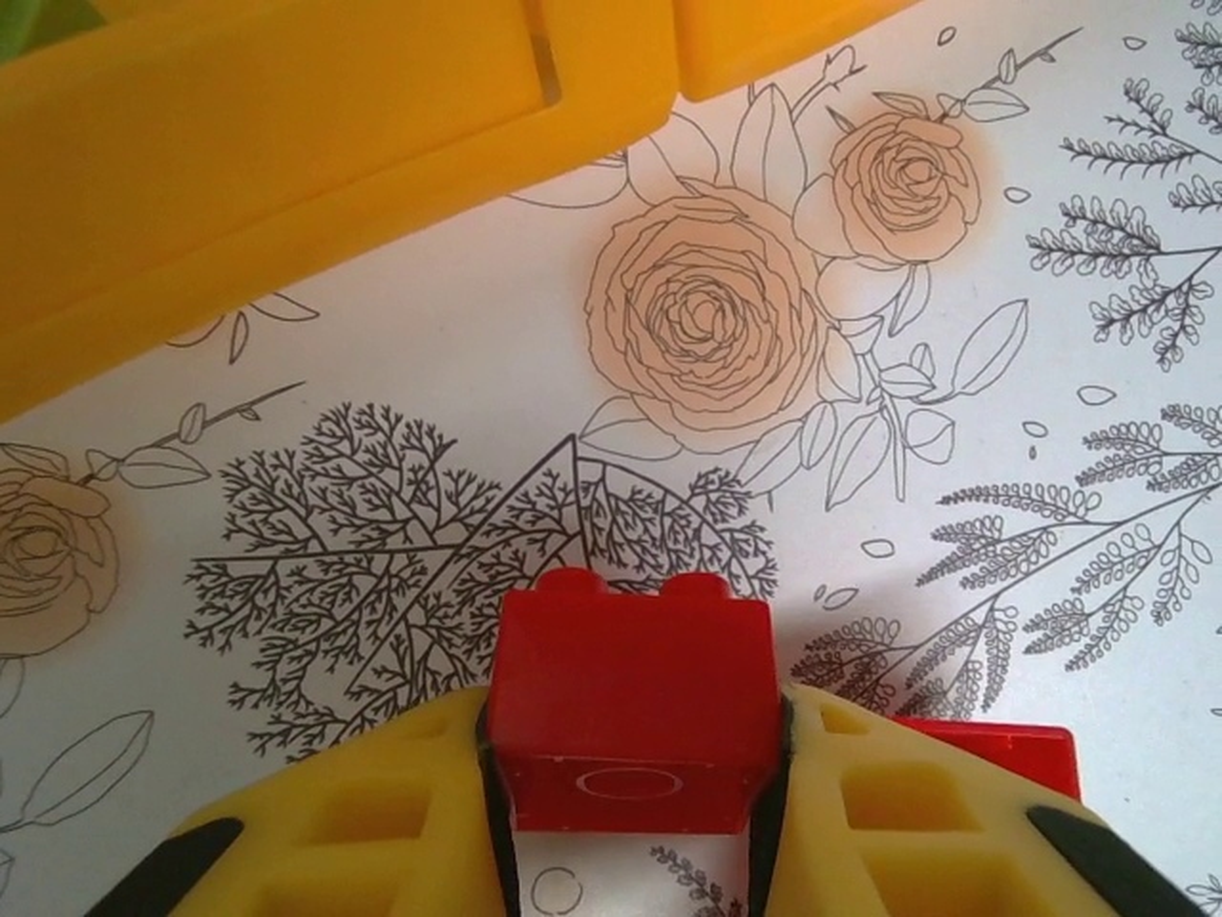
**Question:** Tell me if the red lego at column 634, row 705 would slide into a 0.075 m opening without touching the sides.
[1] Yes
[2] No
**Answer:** [1] Yes

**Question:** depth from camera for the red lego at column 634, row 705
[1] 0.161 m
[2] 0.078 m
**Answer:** [2] 0.078 m

